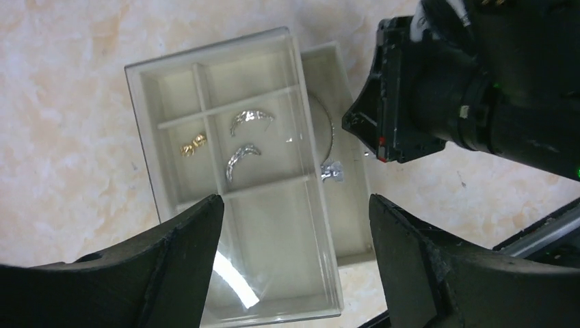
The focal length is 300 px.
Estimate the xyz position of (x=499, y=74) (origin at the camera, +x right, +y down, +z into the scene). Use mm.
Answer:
(79, -34, 113)

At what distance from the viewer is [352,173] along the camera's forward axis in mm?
342

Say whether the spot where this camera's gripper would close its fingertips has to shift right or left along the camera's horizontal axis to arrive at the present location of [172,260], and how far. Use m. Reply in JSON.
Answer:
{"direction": "left", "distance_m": 0.037}

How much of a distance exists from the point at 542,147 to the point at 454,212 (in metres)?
0.24

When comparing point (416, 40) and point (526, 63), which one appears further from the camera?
point (416, 40)

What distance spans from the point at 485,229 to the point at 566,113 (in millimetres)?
279

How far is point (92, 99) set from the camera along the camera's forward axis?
340mm

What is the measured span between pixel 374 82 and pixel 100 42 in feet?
1.02

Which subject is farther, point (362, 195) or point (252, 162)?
point (362, 195)

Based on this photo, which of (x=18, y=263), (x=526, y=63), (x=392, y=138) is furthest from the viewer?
(x=18, y=263)

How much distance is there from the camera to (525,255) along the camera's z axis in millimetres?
348

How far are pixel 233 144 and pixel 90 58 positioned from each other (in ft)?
0.73

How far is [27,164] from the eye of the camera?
0.35m

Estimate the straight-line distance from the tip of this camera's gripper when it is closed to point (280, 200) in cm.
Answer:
10.6

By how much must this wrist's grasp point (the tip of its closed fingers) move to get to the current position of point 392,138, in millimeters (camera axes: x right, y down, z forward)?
(68, -37, 56)

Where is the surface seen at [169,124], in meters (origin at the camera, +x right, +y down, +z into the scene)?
(-0.111, -0.036, 0.262)

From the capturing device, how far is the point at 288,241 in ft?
0.84

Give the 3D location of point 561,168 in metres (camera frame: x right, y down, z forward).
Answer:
(0.119, 0.002, 0.131)

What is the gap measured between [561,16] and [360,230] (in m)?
0.29

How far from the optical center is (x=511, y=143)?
144 mm

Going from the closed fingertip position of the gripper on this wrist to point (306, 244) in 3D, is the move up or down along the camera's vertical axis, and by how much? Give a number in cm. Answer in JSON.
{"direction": "down", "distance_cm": 5.0}

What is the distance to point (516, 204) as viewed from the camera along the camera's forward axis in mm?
349

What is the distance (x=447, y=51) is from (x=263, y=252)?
0.676 ft

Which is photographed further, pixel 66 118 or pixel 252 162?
pixel 66 118

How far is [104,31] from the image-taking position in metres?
0.33

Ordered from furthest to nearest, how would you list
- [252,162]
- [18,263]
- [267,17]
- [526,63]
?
[18,263]
[267,17]
[252,162]
[526,63]

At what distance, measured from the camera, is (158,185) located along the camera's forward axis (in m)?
0.26
